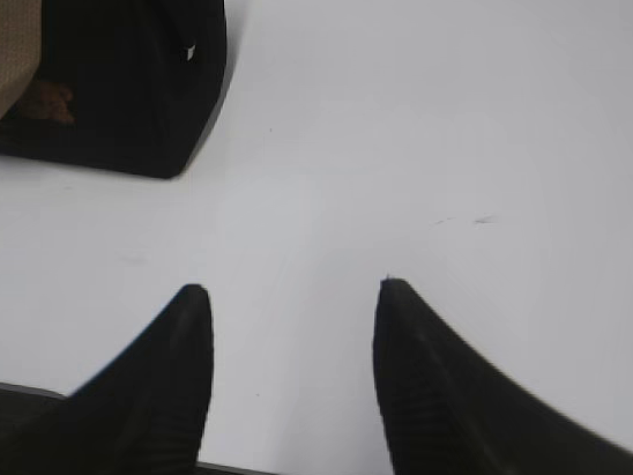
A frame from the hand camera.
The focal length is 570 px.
Please determine whether the black bag at x=127, y=57 is closer to the camera than the spot at pixel x=365, y=79.
Yes
Please determine whether the spot at pixel x=17, y=407 is closer to the camera than the spot at pixel x=607, y=239.
Yes
Please determine whether the spot at pixel x=156, y=125 is closer to the camera than the spot at pixel x=224, y=450.
No
Please determine whether the spot at pixel x=556, y=469 is closer to the camera than the spot at pixel x=506, y=316.
Yes
What's the distance between the spot at pixel x=365, y=79 and the black bag at x=127, y=57, in cm?
The distance of the spot at pixel x=365, y=79 from the black bag at x=127, y=57 is about 20.5 centimeters.
